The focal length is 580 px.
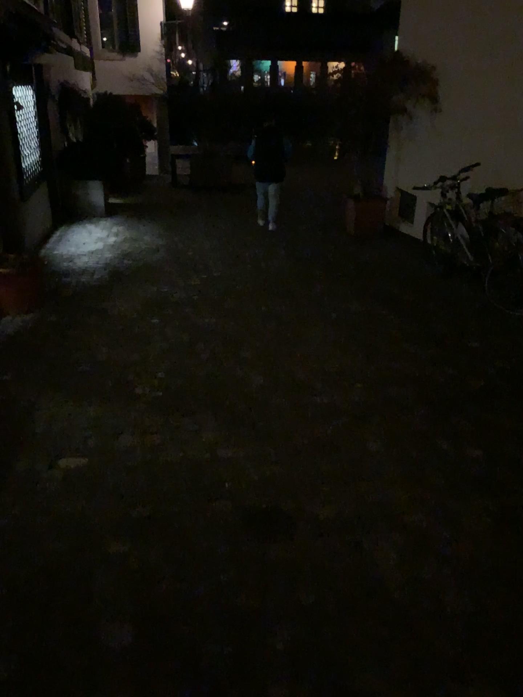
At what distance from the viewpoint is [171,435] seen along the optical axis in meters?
2.67

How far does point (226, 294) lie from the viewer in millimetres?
4992

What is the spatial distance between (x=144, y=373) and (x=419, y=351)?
1.83m

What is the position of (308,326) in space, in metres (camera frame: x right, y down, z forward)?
(0.35, -0.10, 4.27)

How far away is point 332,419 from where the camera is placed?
114 inches

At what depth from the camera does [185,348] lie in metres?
3.74

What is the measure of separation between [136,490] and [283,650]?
2.97ft

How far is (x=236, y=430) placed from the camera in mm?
2748

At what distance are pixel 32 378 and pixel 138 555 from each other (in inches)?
66.3

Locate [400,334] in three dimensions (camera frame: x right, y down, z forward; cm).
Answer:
(101, -4, 420)

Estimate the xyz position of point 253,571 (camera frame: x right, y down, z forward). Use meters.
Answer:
(-0.02, 0.74, 1.85)

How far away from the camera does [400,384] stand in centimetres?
335

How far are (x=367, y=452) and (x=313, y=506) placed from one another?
508mm

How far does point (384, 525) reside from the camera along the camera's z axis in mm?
2090

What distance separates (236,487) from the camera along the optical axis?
90.4 inches

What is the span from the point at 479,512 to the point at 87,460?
159 cm

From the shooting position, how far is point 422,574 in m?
1.87
